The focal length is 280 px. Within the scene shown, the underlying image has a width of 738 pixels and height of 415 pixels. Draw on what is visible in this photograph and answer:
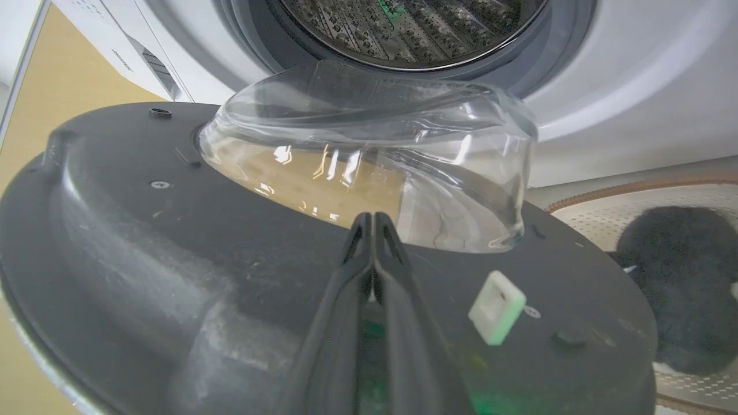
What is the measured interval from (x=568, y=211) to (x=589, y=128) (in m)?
0.152

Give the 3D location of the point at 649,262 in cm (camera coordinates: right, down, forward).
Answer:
(35.0, 7.3, 34.1)

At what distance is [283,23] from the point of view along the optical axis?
0.377m

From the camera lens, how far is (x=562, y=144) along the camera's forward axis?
0.380 metres

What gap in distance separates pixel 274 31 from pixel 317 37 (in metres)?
0.120

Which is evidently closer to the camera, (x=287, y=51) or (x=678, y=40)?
(x=678, y=40)

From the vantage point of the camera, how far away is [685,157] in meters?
0.336

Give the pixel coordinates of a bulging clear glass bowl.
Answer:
[369,167]

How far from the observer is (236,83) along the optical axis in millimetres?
376

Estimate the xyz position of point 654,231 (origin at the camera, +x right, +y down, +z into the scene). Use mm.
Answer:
(370, 35, 354)

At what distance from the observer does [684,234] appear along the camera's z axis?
33.3 cm

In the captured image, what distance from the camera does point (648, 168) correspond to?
0.379m

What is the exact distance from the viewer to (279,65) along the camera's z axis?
0.345 metres

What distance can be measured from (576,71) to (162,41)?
431mm

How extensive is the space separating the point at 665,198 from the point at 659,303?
131 mm

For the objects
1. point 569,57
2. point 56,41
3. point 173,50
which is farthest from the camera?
point 56,41

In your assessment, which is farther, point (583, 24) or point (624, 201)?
point (624, 201)

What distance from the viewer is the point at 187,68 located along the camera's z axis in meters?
0.345
